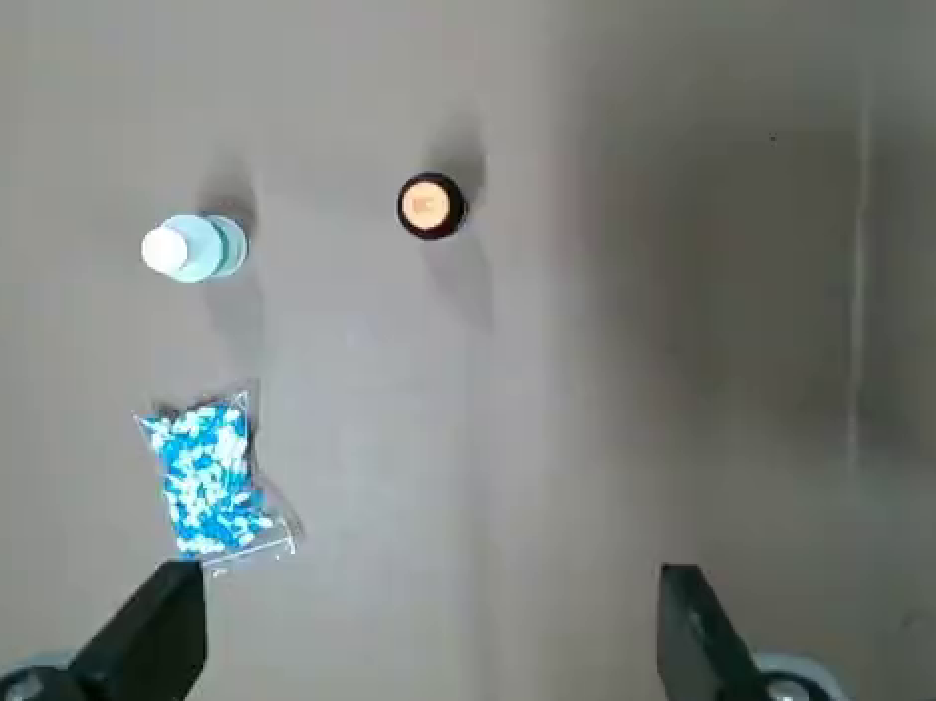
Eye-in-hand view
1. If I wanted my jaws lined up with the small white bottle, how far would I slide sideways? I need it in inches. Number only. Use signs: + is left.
7.3
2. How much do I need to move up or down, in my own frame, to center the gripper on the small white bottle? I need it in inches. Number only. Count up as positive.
2.2
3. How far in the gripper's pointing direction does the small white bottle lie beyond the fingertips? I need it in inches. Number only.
14.0
